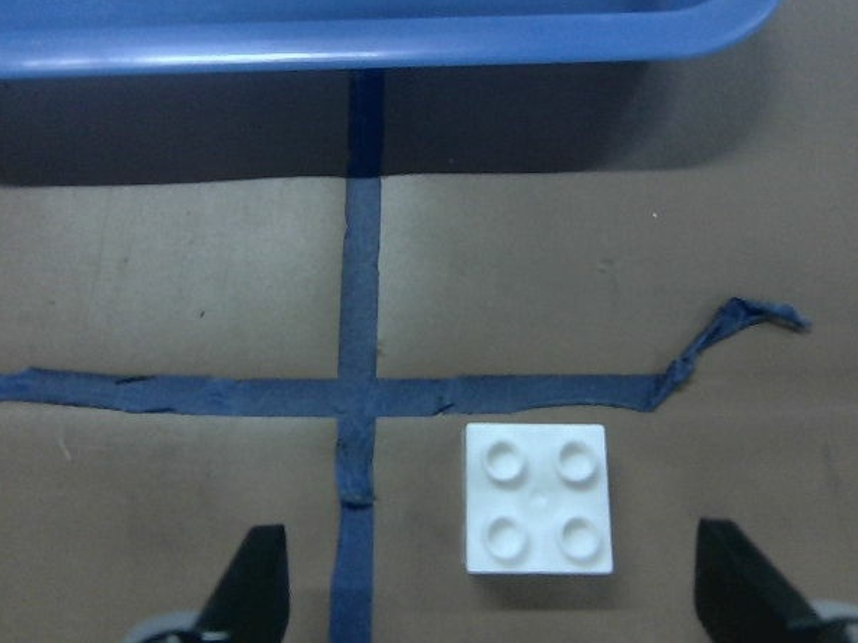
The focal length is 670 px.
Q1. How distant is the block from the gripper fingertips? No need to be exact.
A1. 1 inch.

